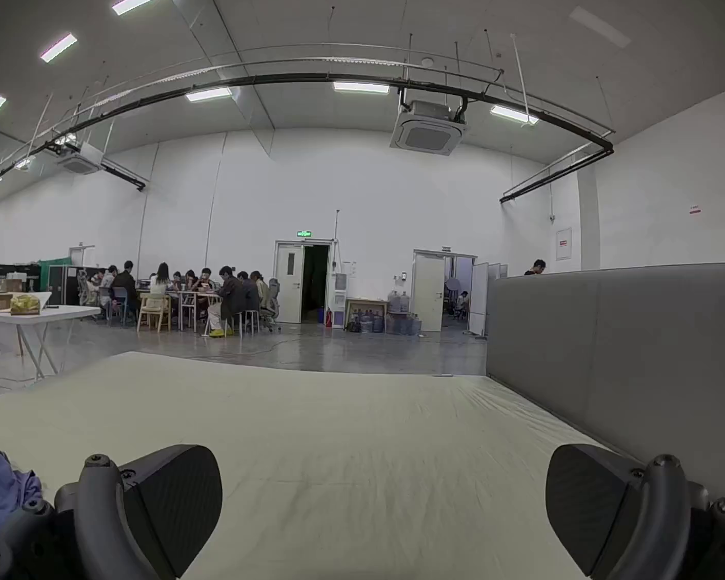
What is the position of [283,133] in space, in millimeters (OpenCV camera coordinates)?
(-2242, -4410, 7327)

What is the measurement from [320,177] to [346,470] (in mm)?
7712

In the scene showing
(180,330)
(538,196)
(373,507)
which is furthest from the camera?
(538,196)

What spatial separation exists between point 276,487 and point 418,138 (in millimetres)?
4651

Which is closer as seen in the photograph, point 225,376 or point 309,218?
point 225,376

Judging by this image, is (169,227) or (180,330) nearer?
(180,330)

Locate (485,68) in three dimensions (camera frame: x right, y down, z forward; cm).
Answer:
(222.5, -427.5, 420.2)

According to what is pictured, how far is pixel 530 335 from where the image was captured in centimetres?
102.1

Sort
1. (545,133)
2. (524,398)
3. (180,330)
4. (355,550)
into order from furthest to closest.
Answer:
1. (545,133)
2. (180,330)
3. (524,398)
4. (355,550)

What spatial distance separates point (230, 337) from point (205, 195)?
15.049 feet

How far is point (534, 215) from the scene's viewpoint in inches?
302.24

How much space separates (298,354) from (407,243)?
4505 mm

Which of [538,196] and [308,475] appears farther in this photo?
[538,196]

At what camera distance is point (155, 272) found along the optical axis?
6.981 meters

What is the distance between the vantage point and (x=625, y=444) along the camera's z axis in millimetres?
467

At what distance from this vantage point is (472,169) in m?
7.595

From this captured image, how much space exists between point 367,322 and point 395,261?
6.013 ft

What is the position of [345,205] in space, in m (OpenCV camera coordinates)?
(-0.448, -2.192, 7.431)

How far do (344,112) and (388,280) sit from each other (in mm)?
4542

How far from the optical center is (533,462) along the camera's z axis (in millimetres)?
536

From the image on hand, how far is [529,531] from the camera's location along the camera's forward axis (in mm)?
317

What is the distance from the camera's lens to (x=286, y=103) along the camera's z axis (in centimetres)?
619.0

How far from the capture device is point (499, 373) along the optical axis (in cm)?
123.4
